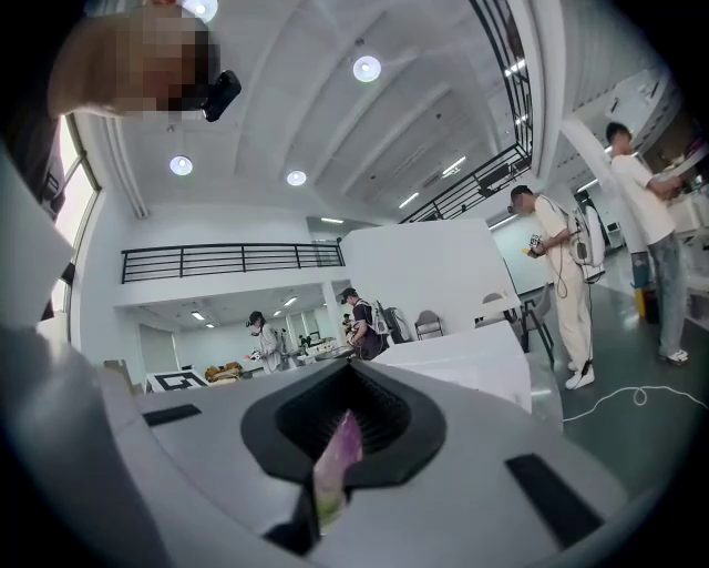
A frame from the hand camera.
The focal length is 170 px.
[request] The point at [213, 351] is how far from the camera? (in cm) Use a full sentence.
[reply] From where the picture was taken, the point at [213, 351] is about 485.4 cm away.
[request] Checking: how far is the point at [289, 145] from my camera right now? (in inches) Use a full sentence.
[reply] The point at [289, 145] appears at a camera distance of 148.3 in.
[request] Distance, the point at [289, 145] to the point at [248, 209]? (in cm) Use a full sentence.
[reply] Going straight from the point at [289, 145] to the point at [248, 209] covers 219.4 cm.
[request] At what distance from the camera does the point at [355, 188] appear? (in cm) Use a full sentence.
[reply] The range from the camera to the point at [355, 188] is 617.9 cm.
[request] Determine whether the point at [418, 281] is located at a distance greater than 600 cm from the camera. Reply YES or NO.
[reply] NO.
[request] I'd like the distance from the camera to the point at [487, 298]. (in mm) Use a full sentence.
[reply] From the lens, the point at [487, 298] is about 2306 mm away.
